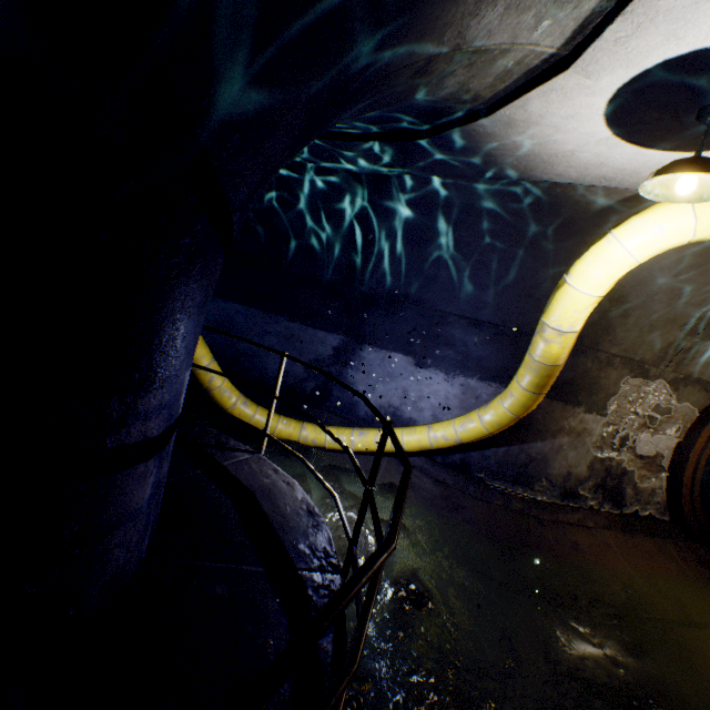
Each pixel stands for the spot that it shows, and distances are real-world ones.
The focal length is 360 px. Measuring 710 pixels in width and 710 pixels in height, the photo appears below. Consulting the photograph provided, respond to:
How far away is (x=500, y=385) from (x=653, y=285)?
2333 mm

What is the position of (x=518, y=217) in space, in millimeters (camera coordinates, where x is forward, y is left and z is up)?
(4559, -2101, 1759)

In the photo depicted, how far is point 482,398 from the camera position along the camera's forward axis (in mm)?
5805

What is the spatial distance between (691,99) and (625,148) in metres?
0.66

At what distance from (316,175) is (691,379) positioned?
6744mm

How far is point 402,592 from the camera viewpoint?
364cm

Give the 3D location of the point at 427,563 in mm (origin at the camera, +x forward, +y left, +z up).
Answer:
(4598, -941, -2694)

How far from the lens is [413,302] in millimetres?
6332

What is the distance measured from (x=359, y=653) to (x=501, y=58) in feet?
11.0

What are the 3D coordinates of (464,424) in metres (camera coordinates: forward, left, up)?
(5.33, -1.64, -1.04)

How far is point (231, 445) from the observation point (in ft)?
13.8

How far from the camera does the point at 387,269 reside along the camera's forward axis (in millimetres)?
6375

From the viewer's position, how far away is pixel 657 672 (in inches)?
151

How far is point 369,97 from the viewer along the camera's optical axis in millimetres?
2311

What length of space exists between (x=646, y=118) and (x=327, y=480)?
528 cm

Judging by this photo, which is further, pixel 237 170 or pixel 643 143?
pixel 643 143

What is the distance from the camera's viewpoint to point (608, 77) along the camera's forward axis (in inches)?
87.5

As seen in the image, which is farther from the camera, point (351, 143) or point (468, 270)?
point (468, 270)

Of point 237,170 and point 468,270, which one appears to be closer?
point 237,170

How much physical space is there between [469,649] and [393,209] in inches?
220

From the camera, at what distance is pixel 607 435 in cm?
569

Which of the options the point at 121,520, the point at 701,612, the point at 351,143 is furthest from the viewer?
the point at 701,612

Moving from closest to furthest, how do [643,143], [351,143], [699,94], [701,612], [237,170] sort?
[237,170] → [699,94] → [643,143] → [351,143] → [701,612]
